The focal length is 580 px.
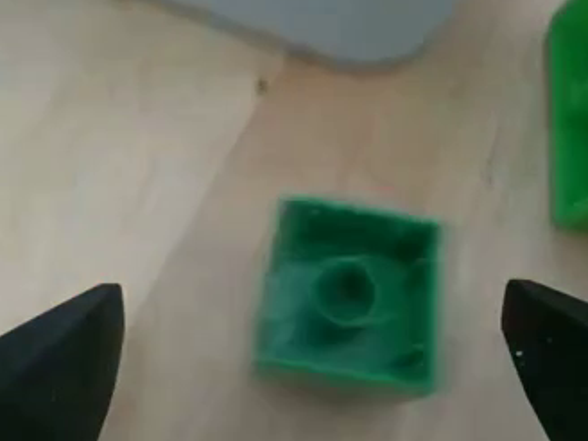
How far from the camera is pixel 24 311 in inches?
4.82

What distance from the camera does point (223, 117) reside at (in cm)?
14.6

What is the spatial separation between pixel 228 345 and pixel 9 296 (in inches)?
1.93

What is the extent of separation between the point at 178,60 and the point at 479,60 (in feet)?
0.269

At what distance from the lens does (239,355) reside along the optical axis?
124 millimetres

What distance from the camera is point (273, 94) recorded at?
0.491 feet

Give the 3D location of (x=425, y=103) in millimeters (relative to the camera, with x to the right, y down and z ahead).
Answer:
(34, -31, 153)

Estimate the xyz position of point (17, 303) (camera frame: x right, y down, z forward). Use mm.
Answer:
(-60, 18, 123)

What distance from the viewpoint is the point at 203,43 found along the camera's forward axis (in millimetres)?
153

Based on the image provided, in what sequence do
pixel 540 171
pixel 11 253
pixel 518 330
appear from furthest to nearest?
pixel 540 171 → pixel 11 253 → pixel 518 330

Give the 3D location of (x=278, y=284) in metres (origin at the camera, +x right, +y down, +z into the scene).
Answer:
(-0.003, 0.012, 0.114)

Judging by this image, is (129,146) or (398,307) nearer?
(398,307)

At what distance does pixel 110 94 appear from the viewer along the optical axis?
0.145 meters

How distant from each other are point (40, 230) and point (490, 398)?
105 millimetres

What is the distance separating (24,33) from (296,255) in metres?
0.098

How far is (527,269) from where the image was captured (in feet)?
0.454

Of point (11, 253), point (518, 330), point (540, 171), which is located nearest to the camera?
point (518, 330)

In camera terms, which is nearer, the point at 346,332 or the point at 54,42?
the point at 346,332

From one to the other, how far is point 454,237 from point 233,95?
65mm

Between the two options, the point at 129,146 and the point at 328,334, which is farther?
the point at 129,146

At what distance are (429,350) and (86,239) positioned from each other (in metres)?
0.077

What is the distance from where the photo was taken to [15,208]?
0.131 m

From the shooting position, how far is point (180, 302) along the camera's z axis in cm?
12.7
